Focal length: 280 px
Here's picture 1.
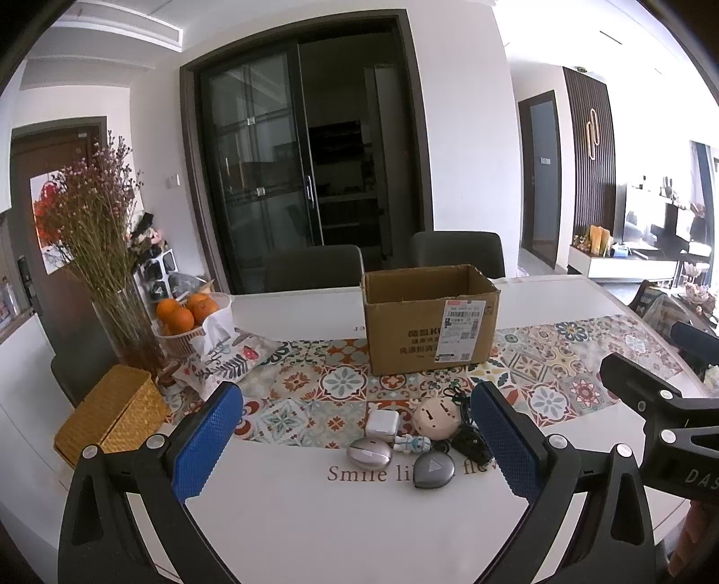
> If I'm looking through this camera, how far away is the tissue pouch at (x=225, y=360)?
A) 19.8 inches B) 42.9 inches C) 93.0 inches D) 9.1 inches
A)
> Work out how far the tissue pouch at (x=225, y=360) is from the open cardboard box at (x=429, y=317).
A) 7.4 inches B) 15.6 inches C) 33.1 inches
B)
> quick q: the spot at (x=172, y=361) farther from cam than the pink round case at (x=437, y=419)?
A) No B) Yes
B)
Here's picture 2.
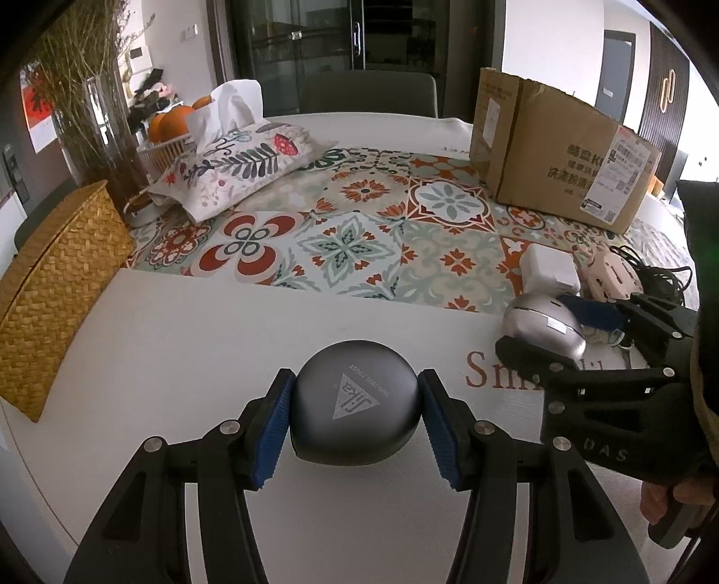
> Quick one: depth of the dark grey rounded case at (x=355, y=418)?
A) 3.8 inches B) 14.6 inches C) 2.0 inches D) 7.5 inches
A)
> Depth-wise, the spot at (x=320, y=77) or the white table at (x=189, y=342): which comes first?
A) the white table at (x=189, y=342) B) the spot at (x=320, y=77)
A)
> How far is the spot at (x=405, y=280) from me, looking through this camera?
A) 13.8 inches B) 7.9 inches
B)
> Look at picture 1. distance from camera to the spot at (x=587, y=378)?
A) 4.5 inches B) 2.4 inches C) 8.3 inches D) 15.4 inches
D)
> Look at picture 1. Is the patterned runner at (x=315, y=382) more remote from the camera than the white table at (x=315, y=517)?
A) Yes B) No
A)
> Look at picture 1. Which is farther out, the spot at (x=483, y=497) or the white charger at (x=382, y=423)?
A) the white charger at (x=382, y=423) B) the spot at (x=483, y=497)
A)
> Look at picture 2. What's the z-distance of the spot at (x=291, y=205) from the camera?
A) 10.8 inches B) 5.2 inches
A)
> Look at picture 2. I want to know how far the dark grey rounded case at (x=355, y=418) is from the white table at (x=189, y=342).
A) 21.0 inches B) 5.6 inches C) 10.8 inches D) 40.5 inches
B)
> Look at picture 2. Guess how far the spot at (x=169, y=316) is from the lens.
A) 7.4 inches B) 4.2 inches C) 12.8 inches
A)
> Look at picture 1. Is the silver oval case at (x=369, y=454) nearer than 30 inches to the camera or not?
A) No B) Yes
B)
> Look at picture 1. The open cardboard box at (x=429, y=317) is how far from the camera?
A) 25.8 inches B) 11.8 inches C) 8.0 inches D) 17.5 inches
D)
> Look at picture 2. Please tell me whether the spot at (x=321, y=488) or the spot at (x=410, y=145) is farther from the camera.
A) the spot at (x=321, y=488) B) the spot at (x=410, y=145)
B)
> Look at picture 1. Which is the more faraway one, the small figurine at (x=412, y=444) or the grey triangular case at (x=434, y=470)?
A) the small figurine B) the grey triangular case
A)
